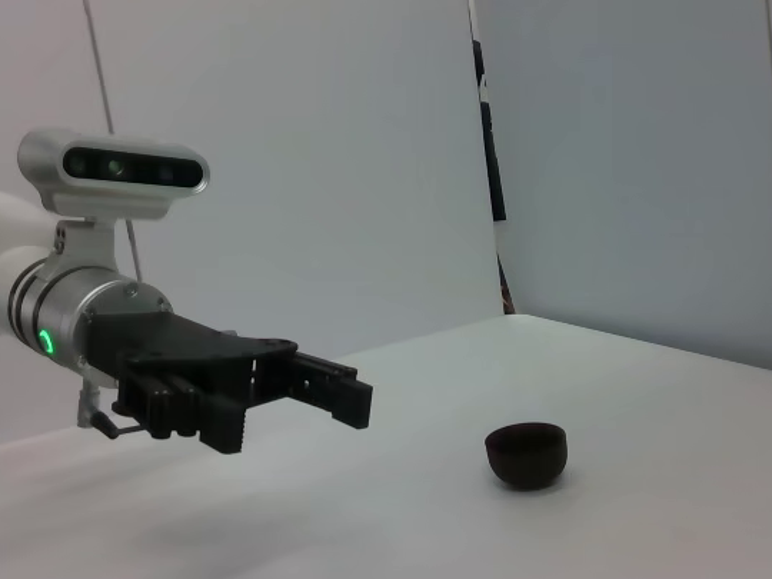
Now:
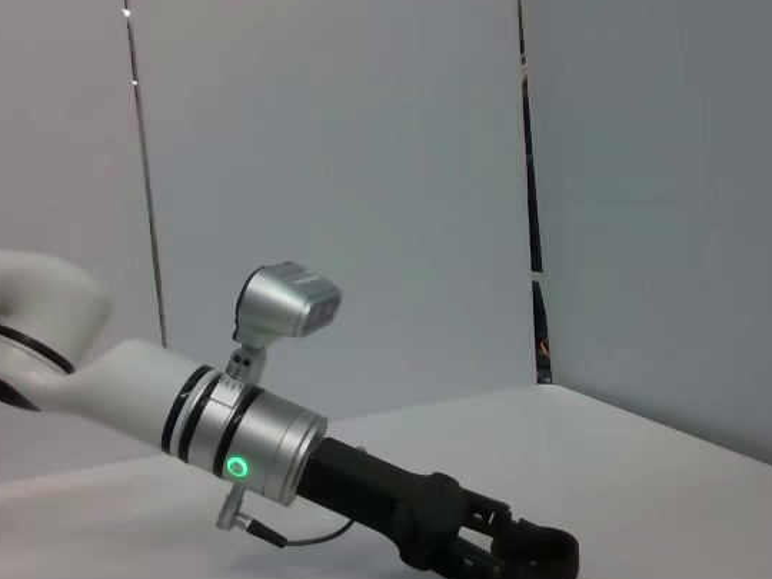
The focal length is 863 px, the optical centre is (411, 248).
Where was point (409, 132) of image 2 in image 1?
[363, 78]
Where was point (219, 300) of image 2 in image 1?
[192, 254]
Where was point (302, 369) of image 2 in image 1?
[278, 315]
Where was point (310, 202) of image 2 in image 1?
[273, 152]
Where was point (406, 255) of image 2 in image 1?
[369, 199]
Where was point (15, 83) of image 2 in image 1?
out of view
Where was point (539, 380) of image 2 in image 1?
[505, 312]
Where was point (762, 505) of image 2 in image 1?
[721, 393]
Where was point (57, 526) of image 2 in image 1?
[60, 476]
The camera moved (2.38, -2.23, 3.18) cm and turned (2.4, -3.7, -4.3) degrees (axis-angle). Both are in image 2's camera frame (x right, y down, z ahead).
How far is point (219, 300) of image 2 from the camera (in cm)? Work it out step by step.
In image 1: (192, 254)
Lens distortion: small
Corrected for the turn = (192, 254) rotated by (-2.4, 3.7, 4.3) degrees = (249, 276)
Disparity in x = 249 - 219 = 30 px
Pixels from centre = 249 - 411 = -162 px
Depth = (focal length * move right - pixels from centre * move ahead) / disparity = (863 * 2.38 - (-162) * 3.18) / 30 = (2053.94 - (-515.16)) / 30 = 2569.1 / 30 = 85.6 cm
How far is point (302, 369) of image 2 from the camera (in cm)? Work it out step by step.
In image 1: (278, 315)
Lens distortion: small
Corrected for the turn = (278, 315) rotated by (-2.4, 3.7, 4.3) degrees = (328, 343)
Disparity in x = 328 - 302 = 26 px
Pixels from centre = 328 - 411 = -83 px
Depth = (focal length * move right - pixels from centre * move ahead) / disparity = (863 * 2.38 - (-83) * 3.18) / 26 = (2053.94 - (-263.94)) / 26 = 2317.88 / 26 = 89.1 cm
